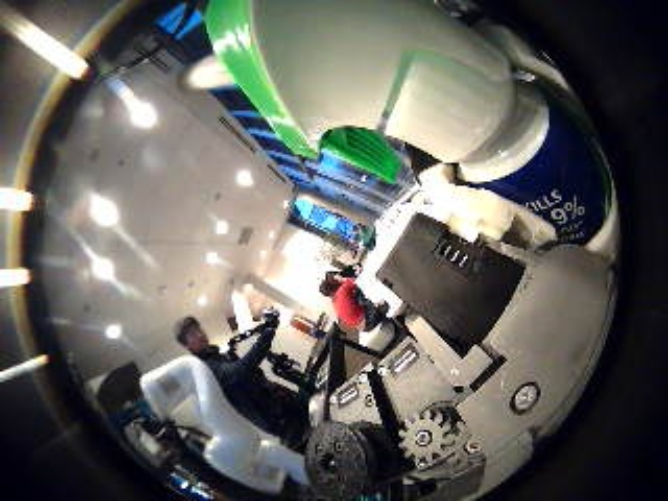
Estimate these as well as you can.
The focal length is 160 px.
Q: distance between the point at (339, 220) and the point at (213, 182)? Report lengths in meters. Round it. 4.87
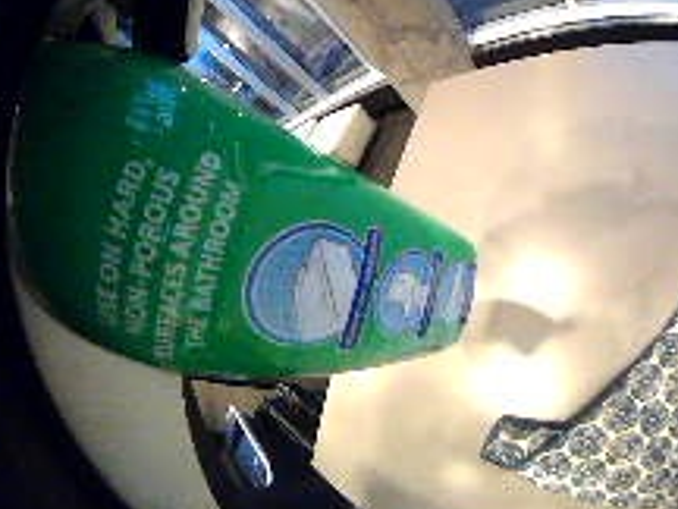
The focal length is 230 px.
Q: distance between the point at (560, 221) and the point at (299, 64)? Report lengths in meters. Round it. 3.23
